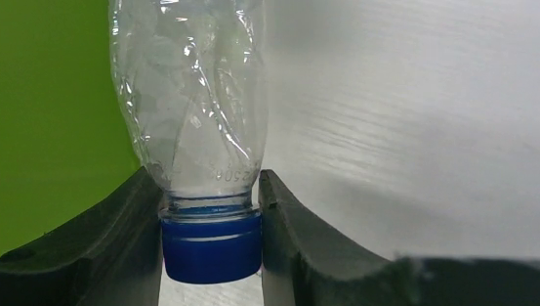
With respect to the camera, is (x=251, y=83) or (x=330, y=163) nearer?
(x=251, y=83)

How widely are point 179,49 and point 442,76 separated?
0.15 meters

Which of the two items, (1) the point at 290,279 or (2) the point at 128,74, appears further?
(2) the point at 128,74

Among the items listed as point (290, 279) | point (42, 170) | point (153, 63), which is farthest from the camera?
point (42, 170)

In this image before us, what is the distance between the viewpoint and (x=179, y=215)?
11.5 centimetres

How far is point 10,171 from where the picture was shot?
162 mm

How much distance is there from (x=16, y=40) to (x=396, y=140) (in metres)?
0.19

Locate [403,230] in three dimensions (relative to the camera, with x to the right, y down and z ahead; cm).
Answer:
(6.4, 3.7, 21.6)

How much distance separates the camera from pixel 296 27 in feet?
0.77

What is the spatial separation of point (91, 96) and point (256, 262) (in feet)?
0.51

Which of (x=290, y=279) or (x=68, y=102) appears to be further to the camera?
(x=68, y=102)

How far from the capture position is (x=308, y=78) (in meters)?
0.23

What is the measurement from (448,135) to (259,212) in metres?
0.13

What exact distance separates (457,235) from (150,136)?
0.527ft

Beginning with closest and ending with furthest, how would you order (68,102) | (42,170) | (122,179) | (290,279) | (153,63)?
1. (290,279)
2. (153,63)
3. (42,170)
4. (68,102)
5. (122,179)

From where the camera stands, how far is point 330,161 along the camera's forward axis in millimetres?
227

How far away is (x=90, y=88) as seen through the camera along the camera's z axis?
22.7cm

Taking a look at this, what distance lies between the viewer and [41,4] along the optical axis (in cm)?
20.4

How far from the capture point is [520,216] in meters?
0.20

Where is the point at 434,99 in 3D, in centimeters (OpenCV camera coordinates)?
(7.9, -2.7, 21.4)

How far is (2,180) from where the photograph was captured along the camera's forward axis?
15.8 centimetres

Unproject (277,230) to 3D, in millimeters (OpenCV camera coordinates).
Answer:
(1, 17, 93)
